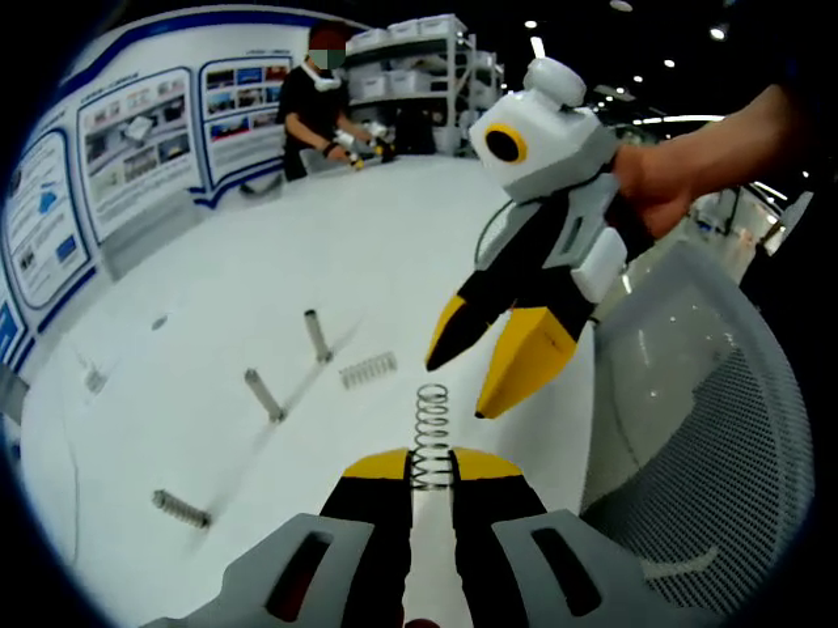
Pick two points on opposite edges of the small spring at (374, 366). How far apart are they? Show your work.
Physical size ≈ 5.4 cm
Endpoints: (341, 380), (395, 359)
Size in pixels = √((395 - 341)² + (380 - 359)²) = 58 px
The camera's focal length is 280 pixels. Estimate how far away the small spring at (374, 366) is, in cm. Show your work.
Distance from the camera = focal length · physical size / size in pixels = 280 · 5.4 / 58 = 26.1 cm
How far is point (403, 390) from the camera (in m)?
0.239
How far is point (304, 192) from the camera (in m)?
0.845
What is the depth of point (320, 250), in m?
0.456
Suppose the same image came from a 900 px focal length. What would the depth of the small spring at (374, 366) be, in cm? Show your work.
Distance from the camera = focal length · physical size / size in pixels = 900 · 5.4 / 58 = 83.8 cm
